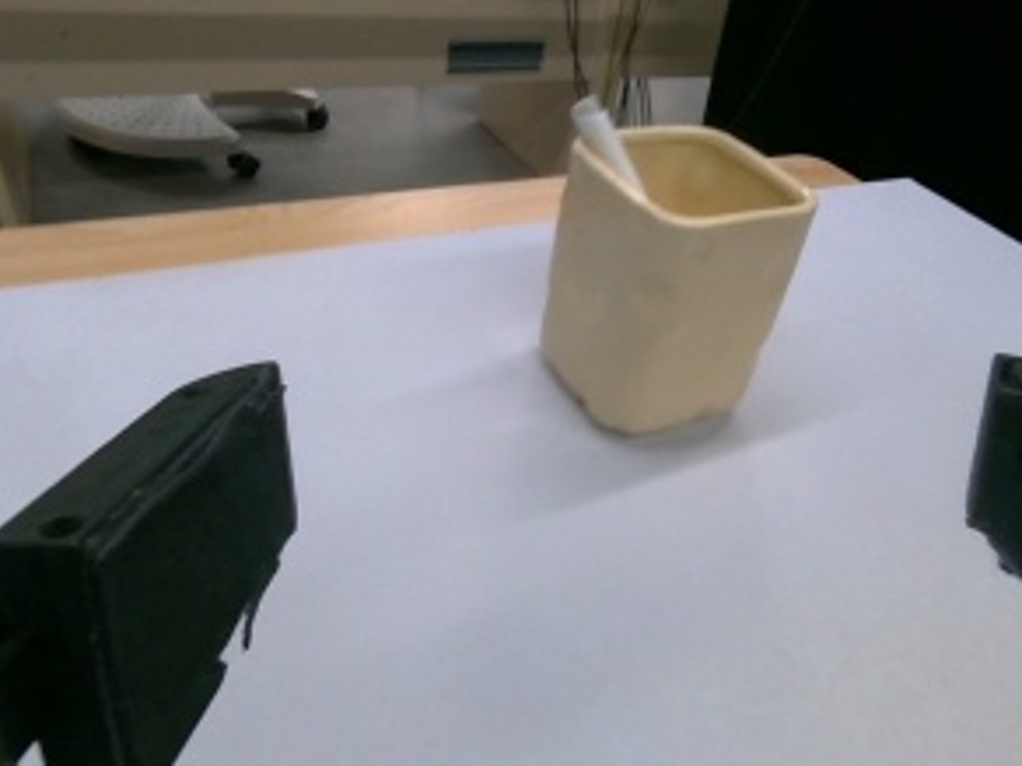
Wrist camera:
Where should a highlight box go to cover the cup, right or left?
right
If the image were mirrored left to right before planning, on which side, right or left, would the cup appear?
left
